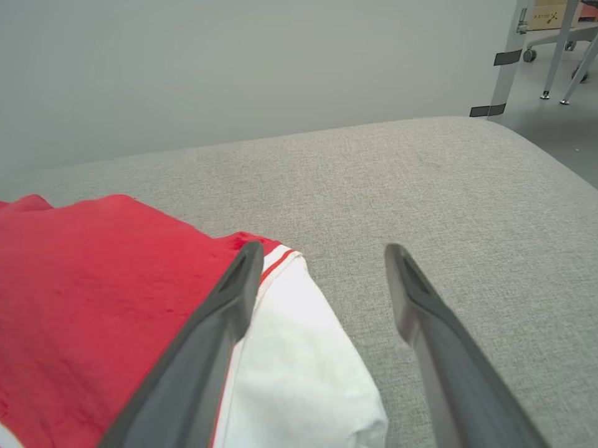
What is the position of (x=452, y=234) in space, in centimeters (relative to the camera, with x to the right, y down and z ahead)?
(12.0, 0.8, 23.1)

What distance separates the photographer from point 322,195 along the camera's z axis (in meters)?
0.28

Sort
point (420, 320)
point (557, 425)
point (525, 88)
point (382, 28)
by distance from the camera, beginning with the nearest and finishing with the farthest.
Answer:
point (420, 320), point (557, 425), point (382, 28), point (525, 88)

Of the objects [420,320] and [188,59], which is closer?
[420,320]

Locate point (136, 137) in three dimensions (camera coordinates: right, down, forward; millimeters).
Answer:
(-327, -173, 622)

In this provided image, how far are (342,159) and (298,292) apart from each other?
201 millimetres

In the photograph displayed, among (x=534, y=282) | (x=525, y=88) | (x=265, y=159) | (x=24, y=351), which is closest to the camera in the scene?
(x=24, y=351)

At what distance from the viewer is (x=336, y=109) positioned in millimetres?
578

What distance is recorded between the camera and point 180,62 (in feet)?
1.73

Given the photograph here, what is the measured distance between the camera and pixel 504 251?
21.4cm

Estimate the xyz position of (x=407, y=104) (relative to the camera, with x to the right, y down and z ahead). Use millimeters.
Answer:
(207, -229, 569)

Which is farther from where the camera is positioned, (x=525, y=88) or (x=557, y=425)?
(x=525, y=88)

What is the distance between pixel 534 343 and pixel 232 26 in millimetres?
562

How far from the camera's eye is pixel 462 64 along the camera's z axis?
51.8 cm

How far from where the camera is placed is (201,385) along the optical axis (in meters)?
0.06

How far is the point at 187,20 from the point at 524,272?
0.57 meters

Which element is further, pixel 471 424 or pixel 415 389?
pixel 415 389

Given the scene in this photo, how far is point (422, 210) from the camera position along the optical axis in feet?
0.84

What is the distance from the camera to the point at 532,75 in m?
1.57

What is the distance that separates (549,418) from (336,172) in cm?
24.6

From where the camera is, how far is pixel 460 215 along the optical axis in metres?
0.25

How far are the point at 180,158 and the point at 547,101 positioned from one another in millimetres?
1679

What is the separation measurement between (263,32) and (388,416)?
54.6cm
